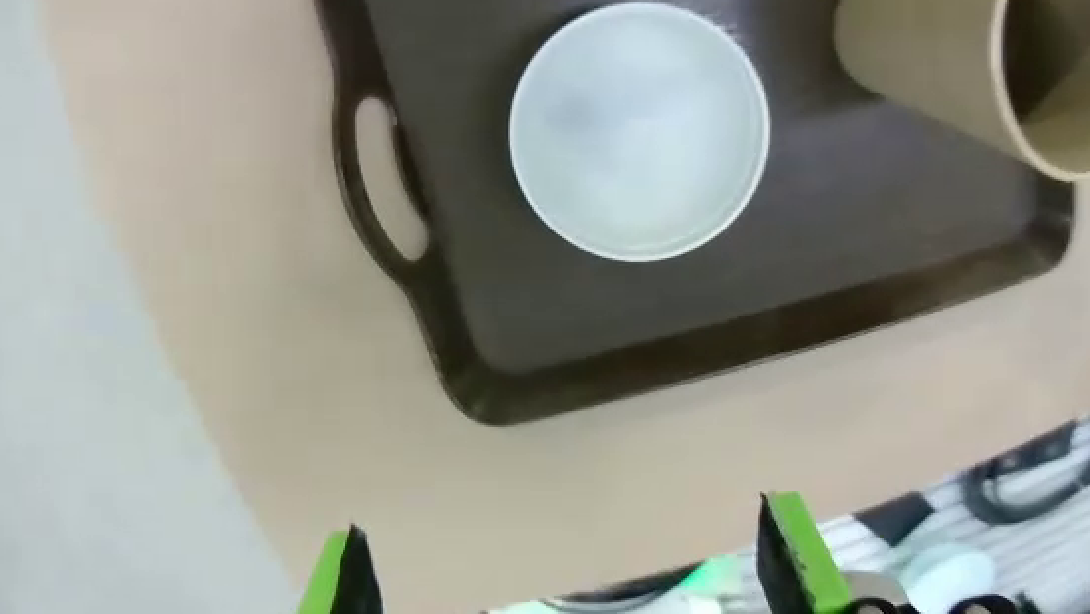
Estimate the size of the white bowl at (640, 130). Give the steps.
Physical size ≈ 12.7 cm
Edges: (509, 132), (769, 132)
Size in pixels = 769 − 509 = 260 px
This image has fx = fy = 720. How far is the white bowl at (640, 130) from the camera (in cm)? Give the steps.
Depth = focal length × physical size / size in pixels = 720 × 12.7 / 260 = 35.2 cm
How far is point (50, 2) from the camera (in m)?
0.31
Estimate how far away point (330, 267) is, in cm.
36.9
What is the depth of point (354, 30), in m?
0.33
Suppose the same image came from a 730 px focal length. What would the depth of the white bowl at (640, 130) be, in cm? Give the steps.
Depth = focal length × physical size / size in pixels = 730 × 12.7 / 260 = 35.7 cm
